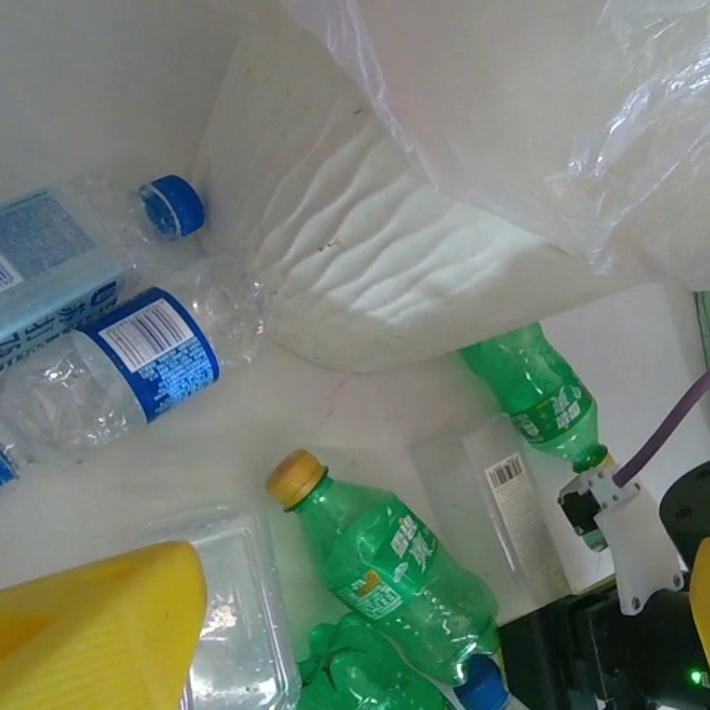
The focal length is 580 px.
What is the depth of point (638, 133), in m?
0.134
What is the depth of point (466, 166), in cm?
16.1
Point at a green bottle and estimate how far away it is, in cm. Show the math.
Pixel: (379, 558)
Opposite edges: (283, 462), (473, 653)
Span in pixels = sqrt((473 - 283)**2 + (653 - 462)**2) = 269 px
True span ~ 15.1 cm
Distance from the camera = focal length * true span / span in pixels = 580 * 15.1 / 269 = 32.6 cm
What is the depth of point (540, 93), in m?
0.135
